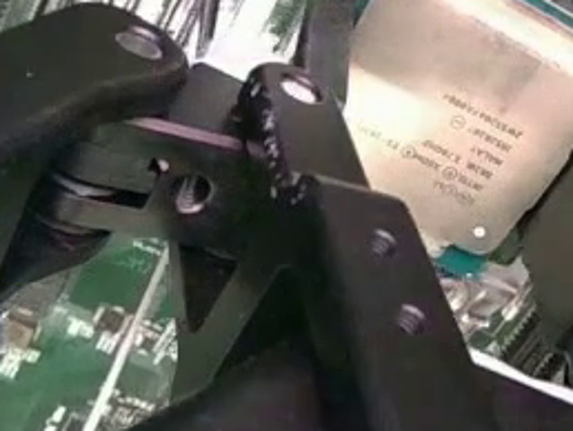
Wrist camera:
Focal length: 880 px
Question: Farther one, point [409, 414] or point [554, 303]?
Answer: Point [554, 303].

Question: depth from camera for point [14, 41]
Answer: ~0.096 m.

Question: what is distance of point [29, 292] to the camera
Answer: ~0.194 m.

